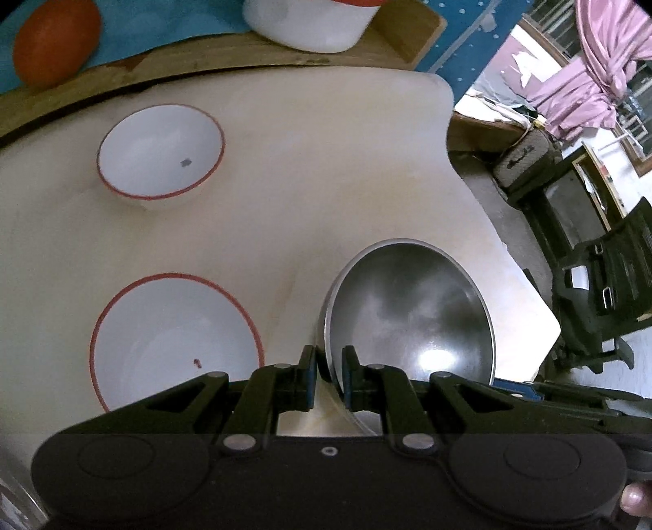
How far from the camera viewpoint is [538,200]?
1743 millimetres

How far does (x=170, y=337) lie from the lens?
0.153 meters

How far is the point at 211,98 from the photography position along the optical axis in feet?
0.656

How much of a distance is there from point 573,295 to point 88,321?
1267 millimetres

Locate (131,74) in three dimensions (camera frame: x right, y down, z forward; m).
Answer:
(-0.130, -0.135, 0.133)

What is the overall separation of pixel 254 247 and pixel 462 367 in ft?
0.514

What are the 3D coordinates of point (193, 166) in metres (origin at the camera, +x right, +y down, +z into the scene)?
(-0.096, -0.080, 0.189)

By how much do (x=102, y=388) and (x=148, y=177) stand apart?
0.139 metres

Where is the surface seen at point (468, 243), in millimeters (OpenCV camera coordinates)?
(134, -37, 279)

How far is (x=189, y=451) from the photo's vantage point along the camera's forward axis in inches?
2.05

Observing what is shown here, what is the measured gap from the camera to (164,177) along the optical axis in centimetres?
18.1

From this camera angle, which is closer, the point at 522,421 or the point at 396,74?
the point at 522,421

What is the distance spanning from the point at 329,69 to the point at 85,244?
234 mm

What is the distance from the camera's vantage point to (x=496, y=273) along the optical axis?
0.281 m

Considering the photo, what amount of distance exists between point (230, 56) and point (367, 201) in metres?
0.160

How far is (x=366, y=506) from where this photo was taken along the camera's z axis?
4.1 cm

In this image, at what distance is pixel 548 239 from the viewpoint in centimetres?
174.7

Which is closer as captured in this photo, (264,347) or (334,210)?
(264,347)

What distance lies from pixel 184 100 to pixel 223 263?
0.141 metres

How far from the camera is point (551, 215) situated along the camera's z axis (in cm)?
169.7

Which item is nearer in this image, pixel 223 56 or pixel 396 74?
pixel 223 56

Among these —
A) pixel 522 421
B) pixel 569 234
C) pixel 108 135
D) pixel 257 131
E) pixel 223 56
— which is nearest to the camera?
pixel 522 421

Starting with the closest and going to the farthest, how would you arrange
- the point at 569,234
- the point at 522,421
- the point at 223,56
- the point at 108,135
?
1. the point at 522,421
2. the point at 108,135
3. the point at 223,56
4. the point at 569,234
